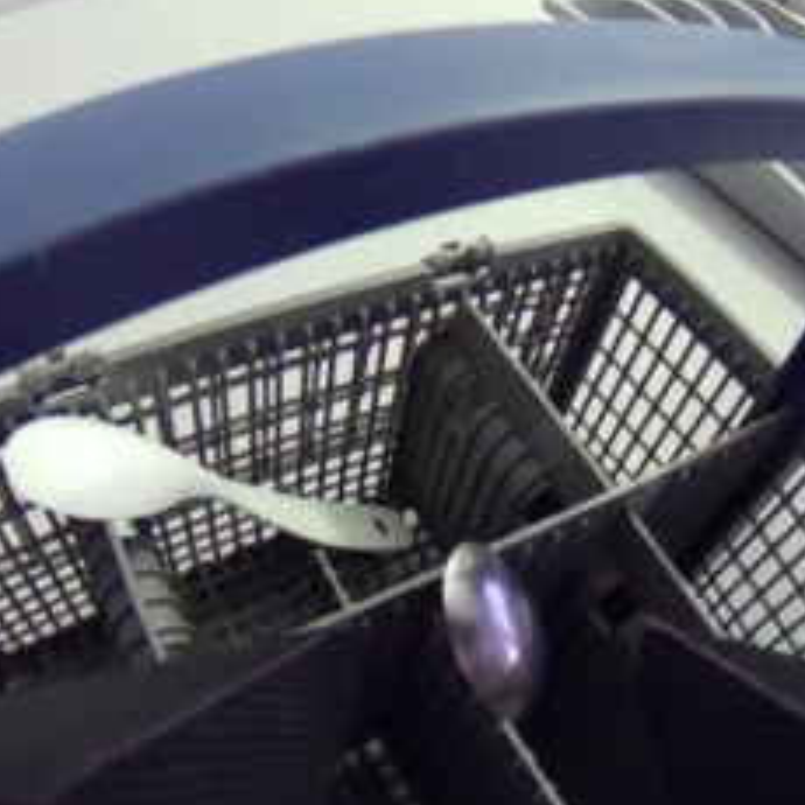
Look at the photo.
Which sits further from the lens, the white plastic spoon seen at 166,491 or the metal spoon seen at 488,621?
white plastic spoon
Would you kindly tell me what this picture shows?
It shows a dark grey cutlery basket with a blue handle, holding a white spoon and a shiny metal spoon, with dark gripper fingers at the bottom edge.
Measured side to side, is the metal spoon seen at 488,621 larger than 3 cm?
No.
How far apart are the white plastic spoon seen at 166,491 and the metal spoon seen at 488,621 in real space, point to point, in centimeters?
7.8
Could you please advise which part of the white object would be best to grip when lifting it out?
Its narrow handle
